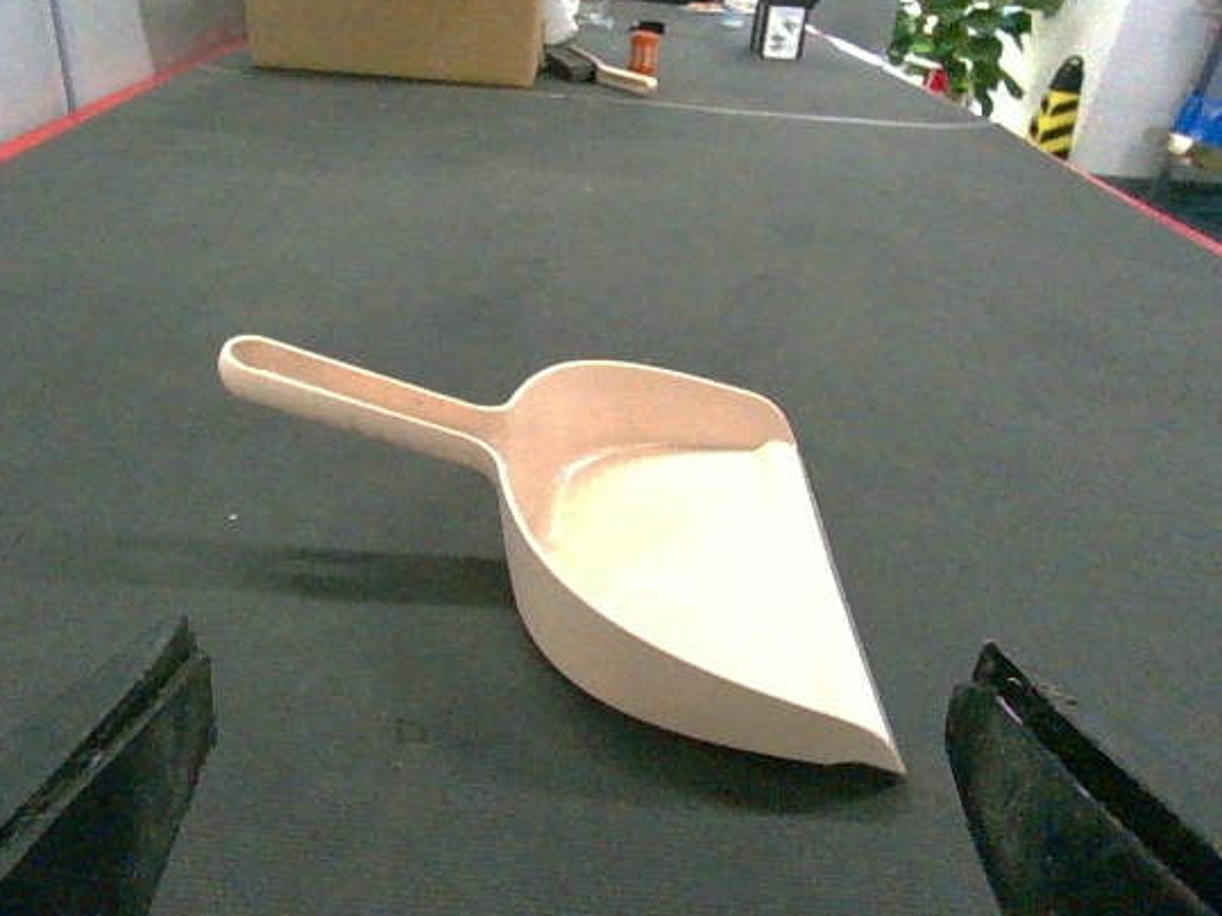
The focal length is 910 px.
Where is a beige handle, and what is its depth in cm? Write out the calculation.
Position in the image: (261, 370)
Edges: (221, 358), (488, 439)
Size in the image = √((488 - 221)² + (439 - 358)²) = 279 px
Physical size ≈ 11.9 cm
Depth = focal length × physical size / size in the image = 910 × 11.9 / 279 = 38.8 cm
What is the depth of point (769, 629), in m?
0.393
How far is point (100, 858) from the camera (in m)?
0.078
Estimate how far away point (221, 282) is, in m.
0.708
